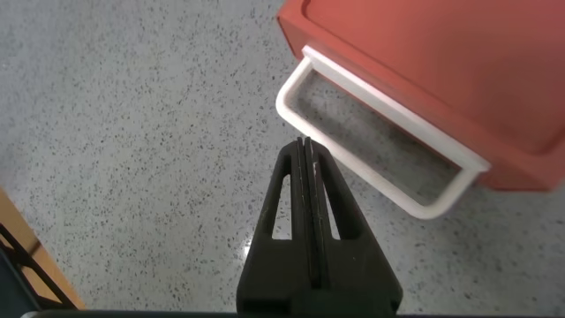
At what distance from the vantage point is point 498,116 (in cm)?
16.1

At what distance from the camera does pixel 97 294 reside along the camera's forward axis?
305mm

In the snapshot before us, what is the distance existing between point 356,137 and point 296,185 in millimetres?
172

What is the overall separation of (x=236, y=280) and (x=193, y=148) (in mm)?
135

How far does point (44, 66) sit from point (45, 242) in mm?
219

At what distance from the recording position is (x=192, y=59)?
0.305m

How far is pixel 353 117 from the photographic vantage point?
255 millimetres

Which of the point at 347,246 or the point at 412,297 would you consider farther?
the point at 412,297

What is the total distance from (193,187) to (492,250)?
26.3 cm

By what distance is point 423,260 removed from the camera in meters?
0.229

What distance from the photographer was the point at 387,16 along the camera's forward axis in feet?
0.604

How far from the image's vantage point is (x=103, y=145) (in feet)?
1.062

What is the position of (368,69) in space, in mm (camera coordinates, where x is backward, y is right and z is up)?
(-178, 55, 58)

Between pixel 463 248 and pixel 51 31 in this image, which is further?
pixel 51 31

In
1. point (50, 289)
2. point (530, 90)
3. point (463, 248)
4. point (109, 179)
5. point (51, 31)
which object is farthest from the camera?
point (50, 289)

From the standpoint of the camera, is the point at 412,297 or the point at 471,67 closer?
the point at 471,67

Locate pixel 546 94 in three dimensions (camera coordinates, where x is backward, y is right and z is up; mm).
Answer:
(-159, 149, 38)

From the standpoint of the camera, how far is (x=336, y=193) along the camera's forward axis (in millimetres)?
95

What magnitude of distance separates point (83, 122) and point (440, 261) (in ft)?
1.298

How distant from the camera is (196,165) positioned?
0.953ft

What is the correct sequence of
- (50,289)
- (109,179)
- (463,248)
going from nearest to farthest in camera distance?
1. (463,248)
2. (109,179)
3. (50,289)

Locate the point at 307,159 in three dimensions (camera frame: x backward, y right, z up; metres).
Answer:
(-0.106, 0.010, 0.001)

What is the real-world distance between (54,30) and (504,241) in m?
0.535
